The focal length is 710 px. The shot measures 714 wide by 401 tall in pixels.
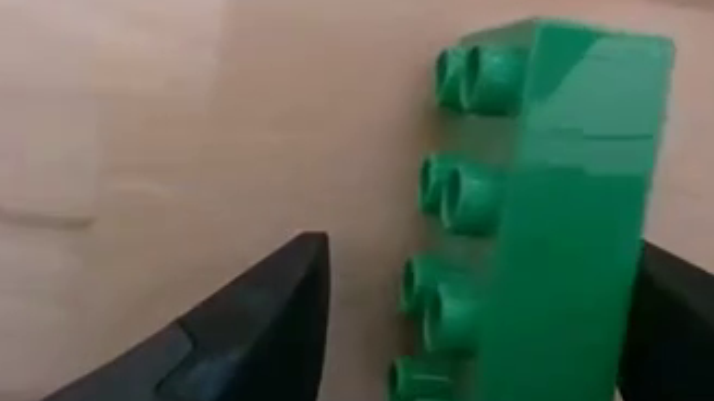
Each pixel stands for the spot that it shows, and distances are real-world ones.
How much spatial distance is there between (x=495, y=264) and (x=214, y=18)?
59mm

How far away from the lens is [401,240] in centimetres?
12.1

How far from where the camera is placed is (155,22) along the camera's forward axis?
0.366 ft

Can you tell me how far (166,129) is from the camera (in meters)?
0.115

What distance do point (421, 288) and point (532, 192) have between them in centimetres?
2.4

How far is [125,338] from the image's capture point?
4.76 inches

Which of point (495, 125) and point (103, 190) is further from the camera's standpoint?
point (103, 190)

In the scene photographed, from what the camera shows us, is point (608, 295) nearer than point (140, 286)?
Yes

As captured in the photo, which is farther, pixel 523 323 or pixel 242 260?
pixel 242 260

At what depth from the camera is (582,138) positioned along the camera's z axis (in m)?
0.085

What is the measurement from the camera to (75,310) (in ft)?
0.394

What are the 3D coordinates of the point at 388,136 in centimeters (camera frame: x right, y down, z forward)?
(0.5, -1.1, 11.8)

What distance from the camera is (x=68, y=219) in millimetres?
117

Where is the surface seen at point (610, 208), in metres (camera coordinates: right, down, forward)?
(0.031, 0.001, 0.086)

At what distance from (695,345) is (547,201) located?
2.3cm

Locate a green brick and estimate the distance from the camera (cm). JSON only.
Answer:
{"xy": [551, 262], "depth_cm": 8.7}

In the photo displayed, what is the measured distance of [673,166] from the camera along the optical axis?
125 mm
